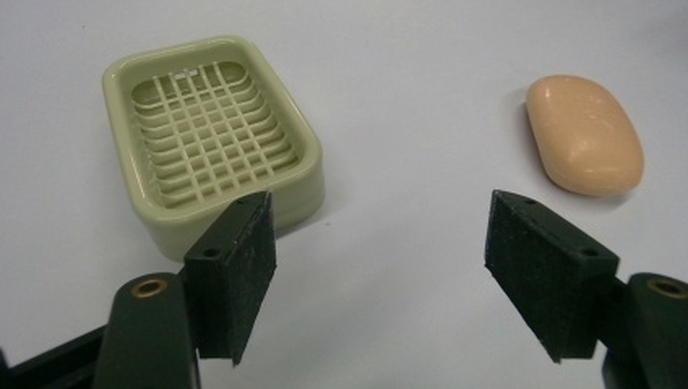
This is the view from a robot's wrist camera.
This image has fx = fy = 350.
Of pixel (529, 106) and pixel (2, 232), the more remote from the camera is pixel (529, 106).
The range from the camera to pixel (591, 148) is 0.187 meters.
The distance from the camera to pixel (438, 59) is 0.266 meters.
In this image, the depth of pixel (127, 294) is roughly 0.064 meters.
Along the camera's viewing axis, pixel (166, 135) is 0.184 meters out.
